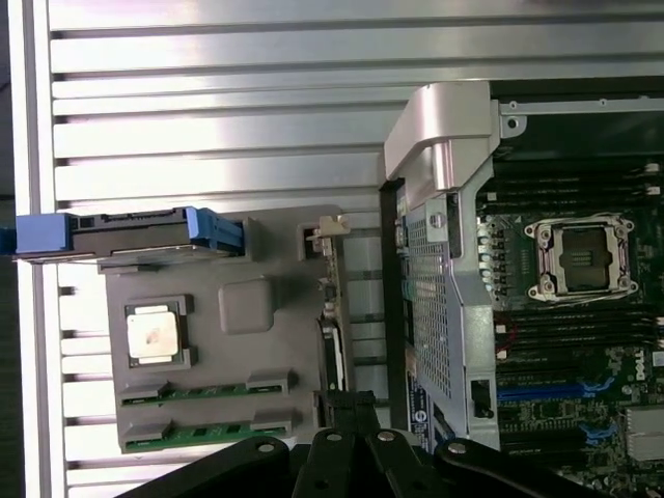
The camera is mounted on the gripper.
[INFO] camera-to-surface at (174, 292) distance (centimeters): 37
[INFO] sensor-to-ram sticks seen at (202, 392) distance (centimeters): 35
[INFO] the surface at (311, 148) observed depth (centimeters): 38
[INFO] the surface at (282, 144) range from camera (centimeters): 38
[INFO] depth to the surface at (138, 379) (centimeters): 36
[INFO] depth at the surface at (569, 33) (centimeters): 39
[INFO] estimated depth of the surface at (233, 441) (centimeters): 35
